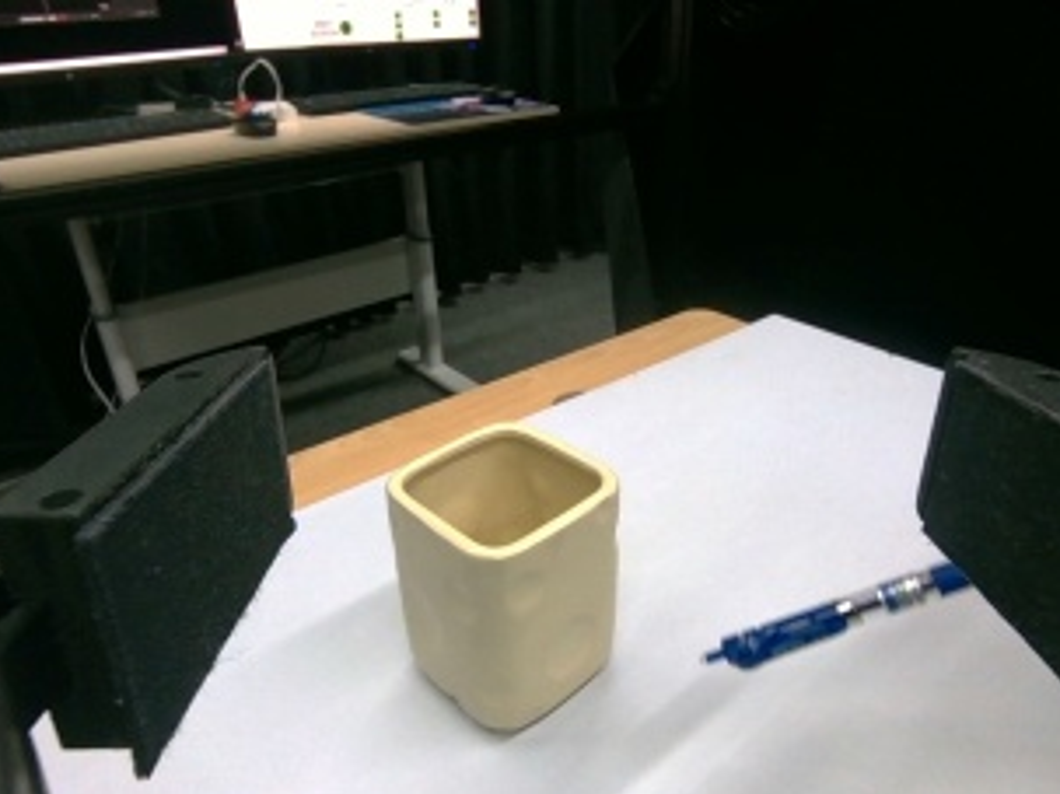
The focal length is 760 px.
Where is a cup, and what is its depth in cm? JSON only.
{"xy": [505, 568], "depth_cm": 28.6}
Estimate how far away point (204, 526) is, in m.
0.080
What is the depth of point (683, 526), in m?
0.472
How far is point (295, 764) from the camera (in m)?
0.331
